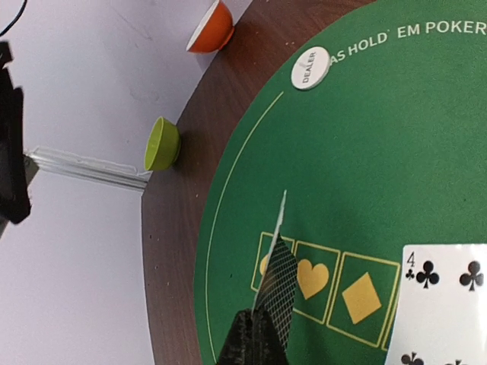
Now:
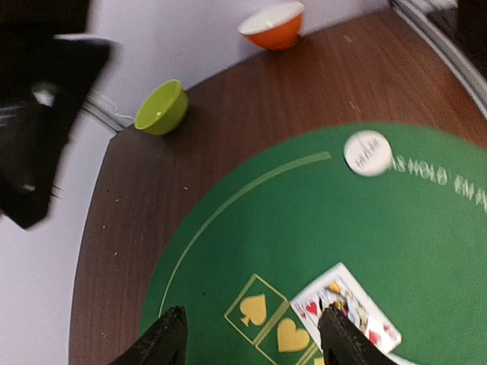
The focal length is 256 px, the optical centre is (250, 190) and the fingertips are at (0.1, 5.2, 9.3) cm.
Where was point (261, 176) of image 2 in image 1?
[242, 146]
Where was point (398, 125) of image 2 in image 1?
[326, 29]
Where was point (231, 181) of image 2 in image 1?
[223, 165]
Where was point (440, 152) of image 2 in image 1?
[371, 22]
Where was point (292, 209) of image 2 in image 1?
[270, 154]
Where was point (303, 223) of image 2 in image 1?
[282, 159]
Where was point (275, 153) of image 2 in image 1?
[245, 120]
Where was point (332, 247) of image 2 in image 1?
[313, 164]
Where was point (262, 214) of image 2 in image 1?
[251, 174]
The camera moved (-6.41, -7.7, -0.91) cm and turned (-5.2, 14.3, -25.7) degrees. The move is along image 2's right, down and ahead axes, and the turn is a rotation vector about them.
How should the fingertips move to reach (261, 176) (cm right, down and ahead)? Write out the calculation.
Same point in image 1: (242, 146)
Lens distortion: small
With the camera's turn undone = (242, 146) rotated by (5.2, -14.3, 25.7) degrees = (204, 107)
Shift in y = 107 − 176 = -69 px
Pixels from centre = 107 − 190 = -83 px
Depth = (focal length × move down − pixels from centre × move ahead) ÷ shift = (256 × (-7.7) − (-83) × (-0.91)) ÷ (-69) = (-1971.2 − 75.53) ÷ (-69) = -2046.73 ÷ (-69) = 29.7 cm
Right of the camera = (x − centre x) × depth ÷ focal length = (261 − 250) × 29.7 ÷ 256 = 1.3 cm
Down from the camera = (y − centre y) × depth ÷ focal length = (176 − 190) × 29.7 ÷ 256 = -1.6 cm
Offset = (right, down, depth) − fingertips = (1.3, -1.6, 29.7) − (0.1, 5.2, 9.3) = (1.2, -6.8, 20.4) cm
Between the fingers? no
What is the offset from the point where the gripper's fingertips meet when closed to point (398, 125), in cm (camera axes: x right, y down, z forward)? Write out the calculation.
Same point in image 1: (326, 29)
Lens distortion: too large to triangulate
Depth by eye ≈ 23.4 cm
Right of the camera ≈ 15.5 cm
Down from the camera ≈ -6.8 cm
Offset = (right, down, depth) − fingertips = (15.5, -6.8, 23.4) − (0.1, 5.2, 9.3) = (15.4, -12.0, 14.1) cm
Between the fingers? no
